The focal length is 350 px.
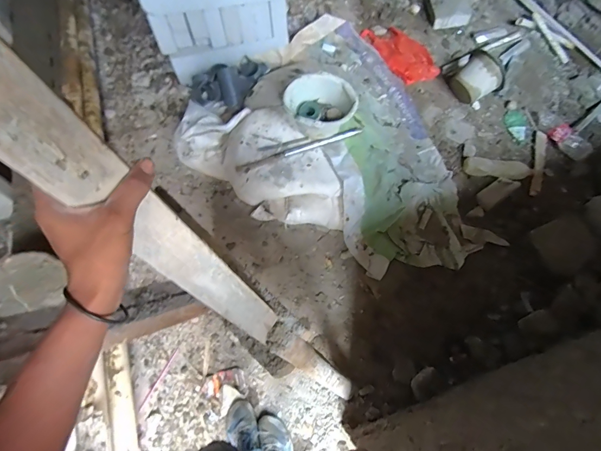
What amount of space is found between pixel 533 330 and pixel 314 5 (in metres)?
2.001

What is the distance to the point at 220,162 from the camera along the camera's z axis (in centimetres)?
155.7

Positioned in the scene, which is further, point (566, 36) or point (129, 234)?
point (566, 36)

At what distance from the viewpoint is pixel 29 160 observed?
25.2 cm

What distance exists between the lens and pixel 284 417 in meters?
1.248

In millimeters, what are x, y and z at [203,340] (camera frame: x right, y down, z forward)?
(-375, 444, 1357)

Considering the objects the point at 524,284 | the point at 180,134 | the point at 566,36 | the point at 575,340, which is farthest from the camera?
the point at 566,36

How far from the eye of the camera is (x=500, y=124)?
1736mm

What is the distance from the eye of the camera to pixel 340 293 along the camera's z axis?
137.5 centimetres

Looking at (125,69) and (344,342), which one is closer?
(344,342)

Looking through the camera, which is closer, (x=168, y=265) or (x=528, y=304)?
(x=168, y=265)

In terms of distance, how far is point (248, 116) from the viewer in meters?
1.492

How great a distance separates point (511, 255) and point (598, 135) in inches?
31.21

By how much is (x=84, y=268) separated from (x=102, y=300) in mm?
33

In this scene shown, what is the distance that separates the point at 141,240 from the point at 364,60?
182.7 centimetres

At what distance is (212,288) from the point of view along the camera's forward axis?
1.552 feet

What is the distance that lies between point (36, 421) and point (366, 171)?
1.269 meters

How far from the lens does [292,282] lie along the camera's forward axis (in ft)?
4.636

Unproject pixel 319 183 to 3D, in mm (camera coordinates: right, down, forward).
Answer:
(72, -161, 1348)

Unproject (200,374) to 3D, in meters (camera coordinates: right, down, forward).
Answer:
(-0.370, 0.554, 1.310)

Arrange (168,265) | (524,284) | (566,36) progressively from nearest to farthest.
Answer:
1. (168,265)
2. (524,284)
3. (566,36)

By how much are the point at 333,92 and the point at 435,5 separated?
3.669 feet

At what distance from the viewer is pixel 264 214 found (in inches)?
60.53
